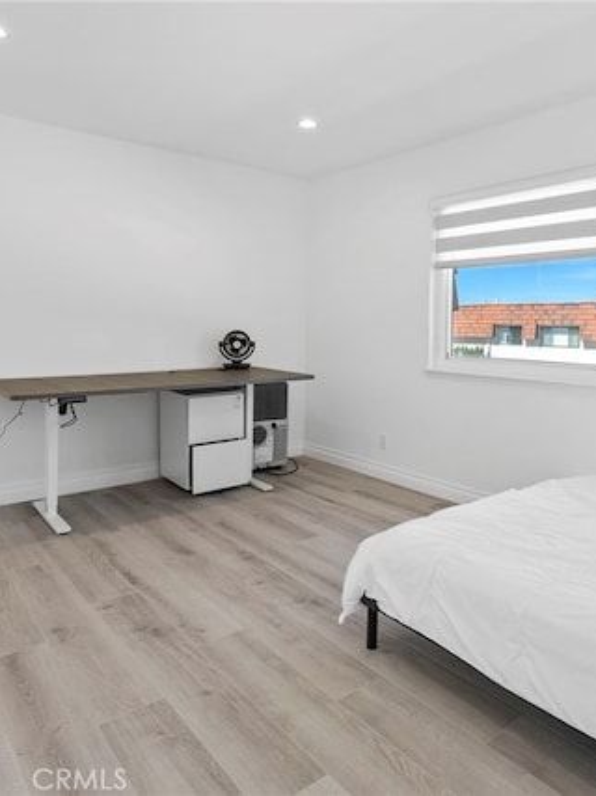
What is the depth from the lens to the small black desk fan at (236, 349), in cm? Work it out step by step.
Edges: (236, 329), (236, 369)
Physical size across the view: about 31.8 cm
Size in the image = 369 - 329 = 40 px
Focal length: about 610 px
Distance from the camera = focal length * physical size / size in the image = 610 * 31.8 / 40 = 484.9 cm
